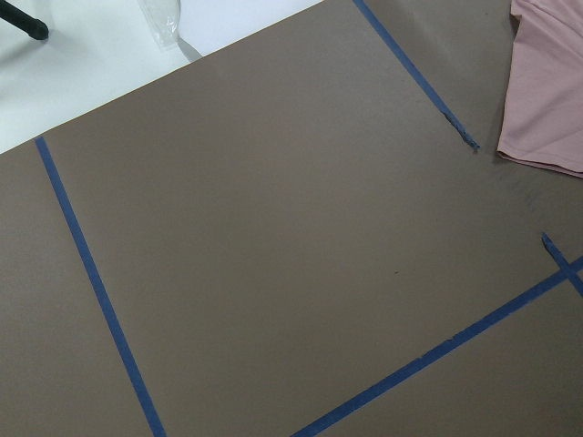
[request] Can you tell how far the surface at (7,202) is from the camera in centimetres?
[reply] 44.5
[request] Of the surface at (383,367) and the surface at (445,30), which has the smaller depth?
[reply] surface at (383,367)
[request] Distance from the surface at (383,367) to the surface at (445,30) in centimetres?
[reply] 38.5
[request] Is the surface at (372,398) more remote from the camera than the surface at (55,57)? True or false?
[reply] false
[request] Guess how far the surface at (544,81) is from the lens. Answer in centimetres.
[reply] 46.9
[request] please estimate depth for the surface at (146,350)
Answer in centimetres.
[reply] 39.6
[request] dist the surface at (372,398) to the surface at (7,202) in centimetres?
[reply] 41.7
